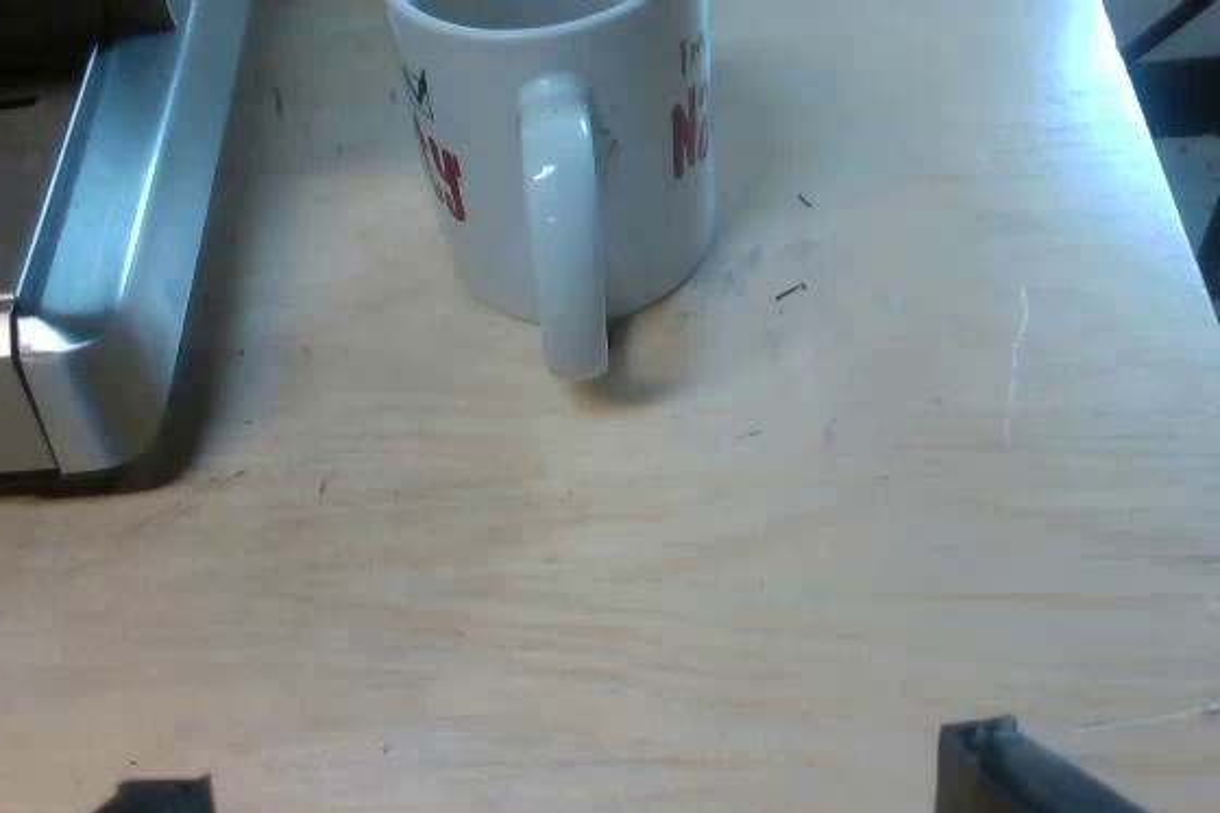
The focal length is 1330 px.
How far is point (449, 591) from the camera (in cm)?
33.3
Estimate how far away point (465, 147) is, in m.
0.33
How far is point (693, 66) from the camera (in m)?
0.33
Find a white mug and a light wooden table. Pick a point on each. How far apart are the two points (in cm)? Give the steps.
White mug: at (556, 142), depth ≈ 29.9 cm
Light wooden table: at (698, 611), depth ≈ 32.0 cm
Difference across the image ≈ 11.2 cm
Depth difference = 32.0 − 29.9 = 2.1 cm
Total distance = √(difference across the image² + depth difference²) = √(11.2² + 2.1²) = 11.4 cm
